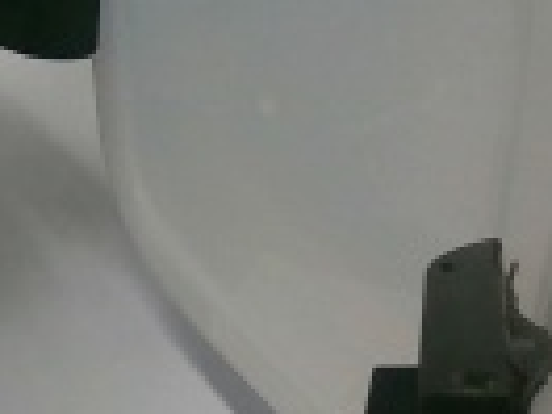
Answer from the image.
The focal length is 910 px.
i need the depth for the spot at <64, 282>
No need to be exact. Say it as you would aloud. twenty-six centimetres
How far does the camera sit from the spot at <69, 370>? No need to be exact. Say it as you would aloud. twenty-four centimetres
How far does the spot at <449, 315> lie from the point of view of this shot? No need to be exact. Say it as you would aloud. nine centimetres
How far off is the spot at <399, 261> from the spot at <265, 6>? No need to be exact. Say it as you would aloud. five centimetres
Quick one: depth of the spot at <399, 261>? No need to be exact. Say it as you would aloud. fifteen centimetres
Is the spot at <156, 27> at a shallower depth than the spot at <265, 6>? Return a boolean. false
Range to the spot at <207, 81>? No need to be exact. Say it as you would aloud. eighteen centimetres
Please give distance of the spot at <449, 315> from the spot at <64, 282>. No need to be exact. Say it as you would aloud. nineteen centimetres
